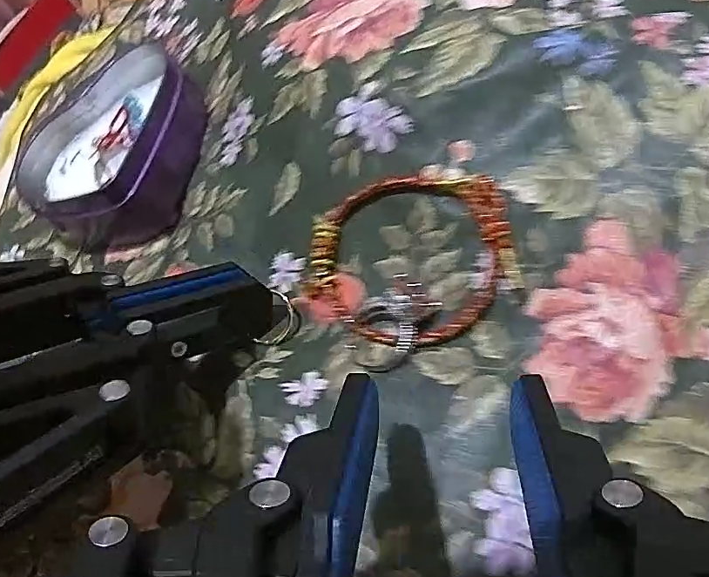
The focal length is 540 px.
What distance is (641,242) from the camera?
0.134 m

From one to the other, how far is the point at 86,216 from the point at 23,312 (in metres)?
0.094

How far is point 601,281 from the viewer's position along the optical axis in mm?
137

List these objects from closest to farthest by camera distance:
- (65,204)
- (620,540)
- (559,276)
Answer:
(620,540), (559,276), (65,204)

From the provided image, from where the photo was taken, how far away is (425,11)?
188 mm

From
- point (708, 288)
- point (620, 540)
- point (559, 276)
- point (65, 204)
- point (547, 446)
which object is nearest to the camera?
point (620, 540)

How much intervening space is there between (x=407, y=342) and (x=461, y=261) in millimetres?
29

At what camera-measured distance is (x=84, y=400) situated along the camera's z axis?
91 mm

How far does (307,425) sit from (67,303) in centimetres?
7.4

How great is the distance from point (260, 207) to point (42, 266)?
3.28 inches

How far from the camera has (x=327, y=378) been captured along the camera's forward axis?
158 millimetres

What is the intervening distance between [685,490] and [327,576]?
0.267ft

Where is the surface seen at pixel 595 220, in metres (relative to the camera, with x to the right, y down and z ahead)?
(0.068, -0.019, 0.140)

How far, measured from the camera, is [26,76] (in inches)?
37.40

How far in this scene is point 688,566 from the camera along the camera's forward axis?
5.5cm

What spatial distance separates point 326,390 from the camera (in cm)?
15.6

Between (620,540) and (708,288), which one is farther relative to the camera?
(708,288)

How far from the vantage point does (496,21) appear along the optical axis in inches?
6.76

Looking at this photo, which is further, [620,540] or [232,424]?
[232,424]

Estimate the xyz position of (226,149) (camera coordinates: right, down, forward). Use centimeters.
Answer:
(-5.6, -5.8, 21.9)

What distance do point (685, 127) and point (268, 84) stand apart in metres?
0.155

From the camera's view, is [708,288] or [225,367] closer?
[708,288]

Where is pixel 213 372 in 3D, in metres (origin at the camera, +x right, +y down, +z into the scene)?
(-0.046, 0.027, 0.171)
